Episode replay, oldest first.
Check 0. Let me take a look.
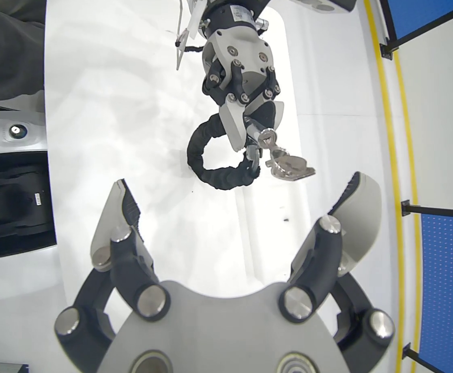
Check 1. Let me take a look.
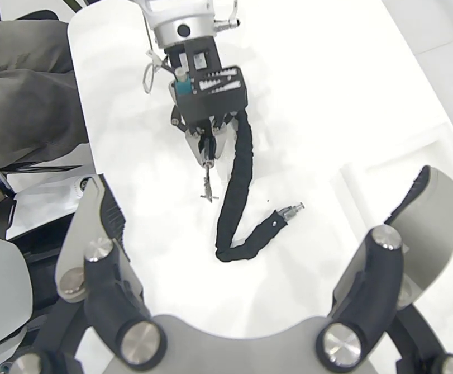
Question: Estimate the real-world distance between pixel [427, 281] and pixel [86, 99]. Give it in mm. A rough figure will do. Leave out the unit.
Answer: 578

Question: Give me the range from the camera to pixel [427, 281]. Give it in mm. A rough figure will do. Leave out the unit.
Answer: 74

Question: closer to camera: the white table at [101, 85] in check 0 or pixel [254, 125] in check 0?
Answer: pixel [254, 125] in check 0

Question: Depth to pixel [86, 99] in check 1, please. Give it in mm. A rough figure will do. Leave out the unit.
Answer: 510

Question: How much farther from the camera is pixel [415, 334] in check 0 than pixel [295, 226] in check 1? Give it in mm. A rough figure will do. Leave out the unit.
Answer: 1442

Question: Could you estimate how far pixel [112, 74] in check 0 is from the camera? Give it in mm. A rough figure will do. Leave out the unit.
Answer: 388

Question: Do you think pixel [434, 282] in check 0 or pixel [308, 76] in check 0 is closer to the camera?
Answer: pixel [308, 76] in check 0

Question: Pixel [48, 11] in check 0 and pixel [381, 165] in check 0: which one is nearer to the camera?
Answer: pixel [48, 11] in check 0

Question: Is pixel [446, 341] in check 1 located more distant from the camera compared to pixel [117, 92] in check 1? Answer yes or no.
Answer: no

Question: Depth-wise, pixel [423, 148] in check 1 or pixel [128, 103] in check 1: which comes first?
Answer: pixel [423, 148] in check 1

